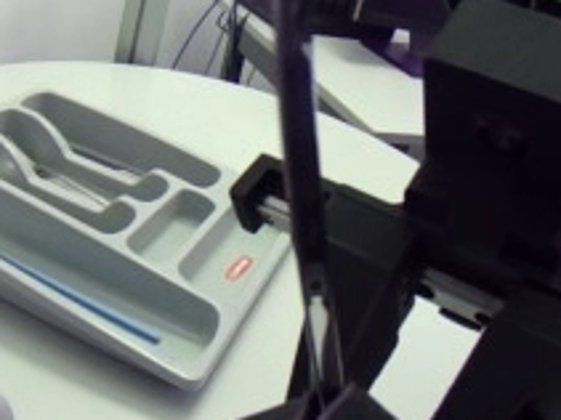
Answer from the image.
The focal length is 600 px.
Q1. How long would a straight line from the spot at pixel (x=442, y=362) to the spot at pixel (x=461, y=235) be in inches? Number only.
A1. 16.6

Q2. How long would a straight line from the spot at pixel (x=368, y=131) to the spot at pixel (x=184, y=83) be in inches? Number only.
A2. 12.5

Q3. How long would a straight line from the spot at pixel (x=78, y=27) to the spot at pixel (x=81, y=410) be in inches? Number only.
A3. 38.4

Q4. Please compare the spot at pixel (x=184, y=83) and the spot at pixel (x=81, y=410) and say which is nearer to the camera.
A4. spot at pixel (x=81, y=410)

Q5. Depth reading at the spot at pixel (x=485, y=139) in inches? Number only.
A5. 5.6

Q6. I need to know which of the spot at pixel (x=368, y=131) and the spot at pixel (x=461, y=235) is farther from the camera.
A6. spot at pixel (x=368, y=131)

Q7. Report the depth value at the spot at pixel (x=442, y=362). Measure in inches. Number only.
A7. 21.3

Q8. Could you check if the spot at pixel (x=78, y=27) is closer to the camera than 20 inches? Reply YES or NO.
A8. NO.

